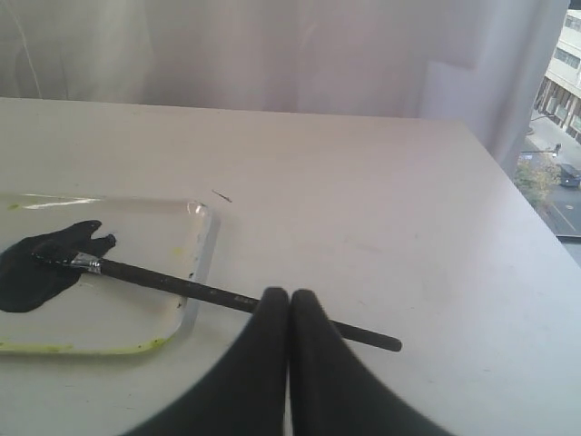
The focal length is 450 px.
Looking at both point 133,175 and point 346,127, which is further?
point 346,127

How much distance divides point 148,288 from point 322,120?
430 millimetres

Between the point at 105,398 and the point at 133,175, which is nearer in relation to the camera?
the point at 105,398

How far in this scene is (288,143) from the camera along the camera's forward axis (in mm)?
647

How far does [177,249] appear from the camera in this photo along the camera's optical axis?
0.433 meters

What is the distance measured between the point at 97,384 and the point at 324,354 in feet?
0.937

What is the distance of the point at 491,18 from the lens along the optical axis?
67.2 centimetres

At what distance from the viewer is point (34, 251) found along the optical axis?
408 millimetres

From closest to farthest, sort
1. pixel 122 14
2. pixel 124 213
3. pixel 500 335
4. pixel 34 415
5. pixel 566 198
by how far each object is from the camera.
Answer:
pixel 34 415
pixel 500 335
pixel 124 213
pixel 122 14
pixel 566 198

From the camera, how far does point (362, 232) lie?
1.518 feet

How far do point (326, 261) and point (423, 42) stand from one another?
0.445 metres

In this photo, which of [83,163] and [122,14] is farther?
[122,14]

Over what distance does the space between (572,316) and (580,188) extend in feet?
6.883

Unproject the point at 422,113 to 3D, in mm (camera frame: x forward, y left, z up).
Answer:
(764, -226, 145)

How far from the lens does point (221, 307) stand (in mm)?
370

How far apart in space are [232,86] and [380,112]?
25.8 cm

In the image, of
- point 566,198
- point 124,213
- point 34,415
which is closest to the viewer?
point 34,415

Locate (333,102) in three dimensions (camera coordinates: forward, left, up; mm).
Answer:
(768, -76, 165)

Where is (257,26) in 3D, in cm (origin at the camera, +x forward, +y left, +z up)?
(70.8, 5.0, 26.9)

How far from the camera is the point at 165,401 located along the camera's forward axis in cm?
6.1

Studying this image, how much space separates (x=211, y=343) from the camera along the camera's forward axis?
1.106ft

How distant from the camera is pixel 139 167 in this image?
0.576 m

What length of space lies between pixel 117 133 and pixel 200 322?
0.410 meters
